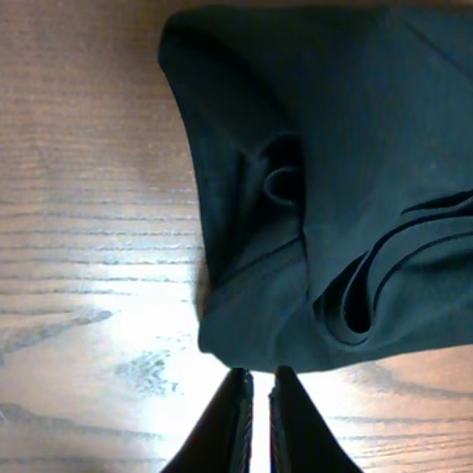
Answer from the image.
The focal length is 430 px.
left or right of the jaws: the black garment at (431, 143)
right
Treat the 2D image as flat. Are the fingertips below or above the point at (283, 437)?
above
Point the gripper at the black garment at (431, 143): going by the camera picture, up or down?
up
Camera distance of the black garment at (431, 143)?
175 mm
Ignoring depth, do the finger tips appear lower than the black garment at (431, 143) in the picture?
yes
